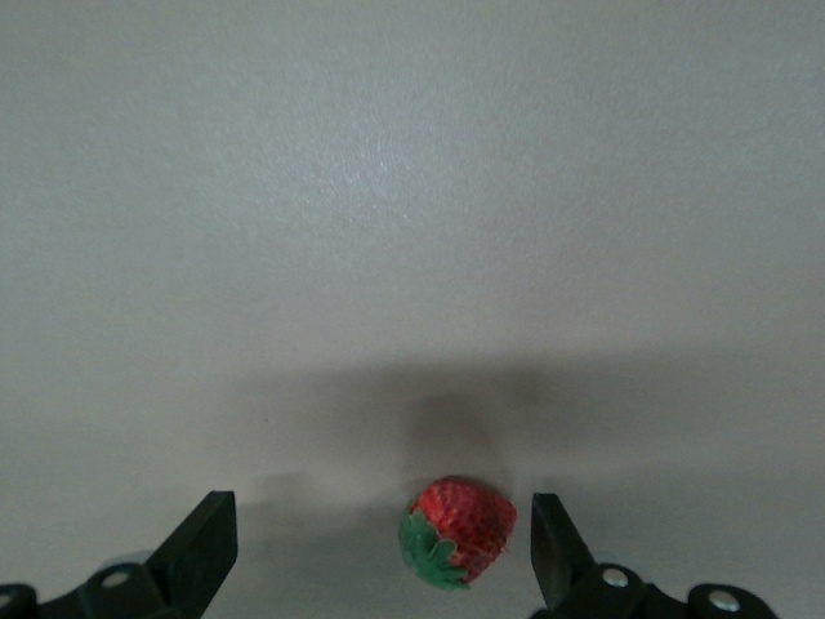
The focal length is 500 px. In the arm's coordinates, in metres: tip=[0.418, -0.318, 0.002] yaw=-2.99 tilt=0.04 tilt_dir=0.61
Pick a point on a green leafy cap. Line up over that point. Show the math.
Green leafy cap: at (424, 547)
Spot straight below the gripper: (387, 492)
Error right in the image ≈ 0.013 m
Error up in the image ≈ -0.008 m
Image right, in the arm's axes = (cos(yaw), sin(yaw)) = (cos(-2.99), sin(-2.99)) = (-0.989, -0.151)
Image up, in the arm's axes = (-sin(yaw), cos(yaw)) = (0.151, -0.989)
Move = error right × image right + error up × image up = 0.013 × (-0.989, -0.151) + (-0.008) × (0.151, -0.989) = (-0.014, 0.006) m
Target = tip + move = (0.418, -0.318) + (-0.014, 0.006) = (0.404, -0.312) m
Distance to move = √((-0.014)² + 0.006²) = 0.015 m
Lined up before the move (within 0.02 m)? 0.015 < 0.02, so yes
